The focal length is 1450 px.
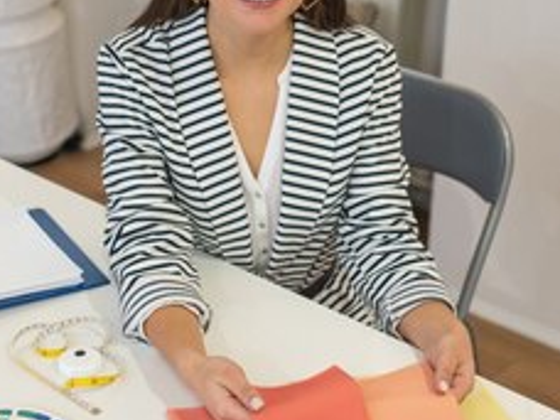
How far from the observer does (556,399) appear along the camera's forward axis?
2731mm

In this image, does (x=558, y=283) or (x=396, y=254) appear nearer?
(x=396, y=254)

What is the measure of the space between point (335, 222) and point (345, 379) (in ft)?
1.30

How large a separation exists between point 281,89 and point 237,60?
68 mm

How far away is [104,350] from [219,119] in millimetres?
343

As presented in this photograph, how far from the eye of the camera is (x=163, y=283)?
5.41ft

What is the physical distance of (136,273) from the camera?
5.51 feet

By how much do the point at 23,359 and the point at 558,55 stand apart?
1331mm

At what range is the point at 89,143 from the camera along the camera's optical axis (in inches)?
142

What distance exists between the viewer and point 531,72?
8.69 feet

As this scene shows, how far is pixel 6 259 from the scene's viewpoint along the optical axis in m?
1.78

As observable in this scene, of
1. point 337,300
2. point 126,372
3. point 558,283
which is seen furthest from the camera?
point 558,283

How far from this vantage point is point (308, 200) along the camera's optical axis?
185cm

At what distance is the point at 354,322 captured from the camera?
1.69 metres

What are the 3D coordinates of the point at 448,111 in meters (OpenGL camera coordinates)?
(0.24, 0.14, -2.09)

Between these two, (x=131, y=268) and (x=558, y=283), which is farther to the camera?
(x=558, y=283)

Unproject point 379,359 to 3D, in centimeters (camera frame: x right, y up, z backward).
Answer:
(11, -17, -162)

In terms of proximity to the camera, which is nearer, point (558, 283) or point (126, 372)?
point (126, 372)

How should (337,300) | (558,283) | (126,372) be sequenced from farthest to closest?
(558,283) > (337,300) > (126,372)

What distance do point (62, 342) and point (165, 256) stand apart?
0.55ft

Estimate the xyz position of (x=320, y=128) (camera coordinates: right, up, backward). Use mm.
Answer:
(51, 102, -1824)

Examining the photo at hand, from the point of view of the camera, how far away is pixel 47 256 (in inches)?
70.5

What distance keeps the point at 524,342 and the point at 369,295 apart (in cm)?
115
